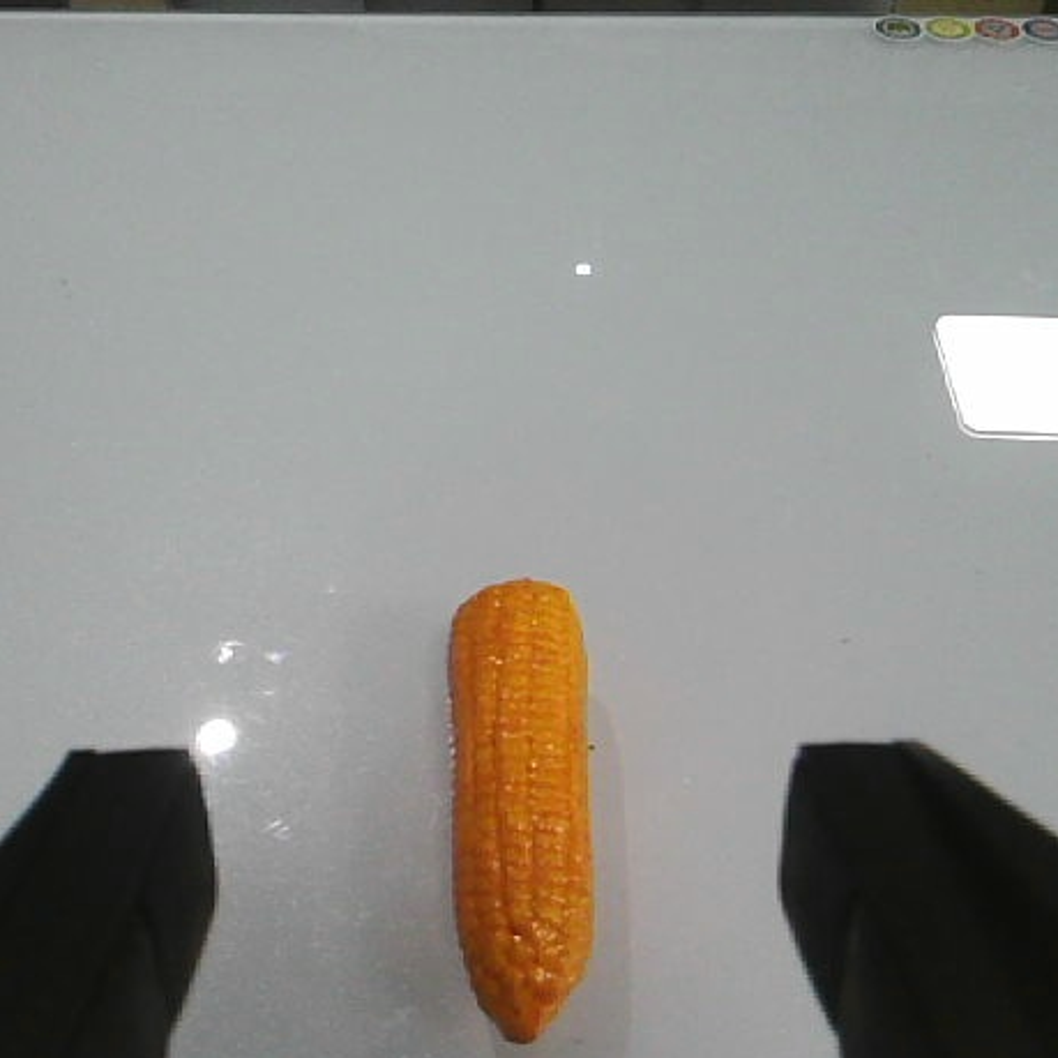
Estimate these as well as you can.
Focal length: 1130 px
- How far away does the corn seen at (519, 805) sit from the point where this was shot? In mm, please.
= 316
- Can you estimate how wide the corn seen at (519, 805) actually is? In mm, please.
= 37
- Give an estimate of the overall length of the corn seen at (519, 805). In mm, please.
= 133
